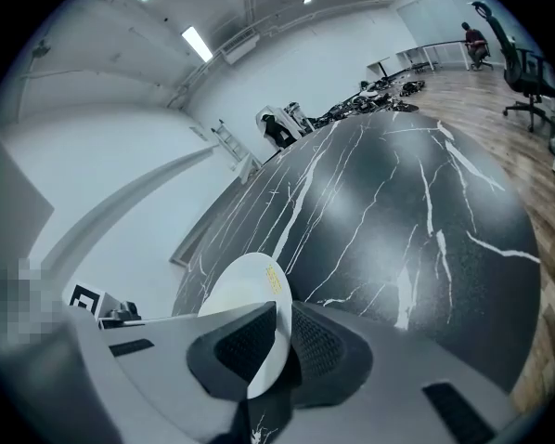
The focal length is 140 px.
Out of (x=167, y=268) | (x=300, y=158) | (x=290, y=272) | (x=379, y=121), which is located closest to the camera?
(x=290, y=272)

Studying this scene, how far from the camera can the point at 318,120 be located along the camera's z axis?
314.1 centimetres

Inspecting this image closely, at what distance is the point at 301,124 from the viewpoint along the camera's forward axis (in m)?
2.963

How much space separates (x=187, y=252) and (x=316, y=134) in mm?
1396

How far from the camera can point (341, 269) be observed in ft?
0.350

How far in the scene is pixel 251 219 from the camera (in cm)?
30.3

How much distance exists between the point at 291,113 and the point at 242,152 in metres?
1.882

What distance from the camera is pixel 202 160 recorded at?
2.689 meters

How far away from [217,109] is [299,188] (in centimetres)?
466.2

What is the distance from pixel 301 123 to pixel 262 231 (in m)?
3.642

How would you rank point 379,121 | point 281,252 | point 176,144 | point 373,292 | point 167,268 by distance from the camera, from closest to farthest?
point 373,292 < point 281,252 < point 379,121 < point 167,268 < point 176,144

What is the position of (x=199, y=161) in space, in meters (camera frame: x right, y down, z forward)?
(-1.591, -1.249, 2.559)

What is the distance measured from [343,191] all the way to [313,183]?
71mm

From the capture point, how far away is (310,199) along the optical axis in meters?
0.201

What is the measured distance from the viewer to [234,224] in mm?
376

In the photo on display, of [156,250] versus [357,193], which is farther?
[156,250]

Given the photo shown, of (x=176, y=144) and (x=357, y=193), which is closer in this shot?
(x=357, y=193)

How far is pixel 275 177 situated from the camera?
38.0 centimetres

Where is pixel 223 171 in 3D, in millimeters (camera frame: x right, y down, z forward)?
(-1307, -1227, 3199)

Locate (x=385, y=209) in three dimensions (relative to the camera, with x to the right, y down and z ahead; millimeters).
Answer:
(99, -13, 109)

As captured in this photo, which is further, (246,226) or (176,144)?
(176,144)

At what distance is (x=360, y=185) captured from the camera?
0.150m

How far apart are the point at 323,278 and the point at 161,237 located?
151.6cm
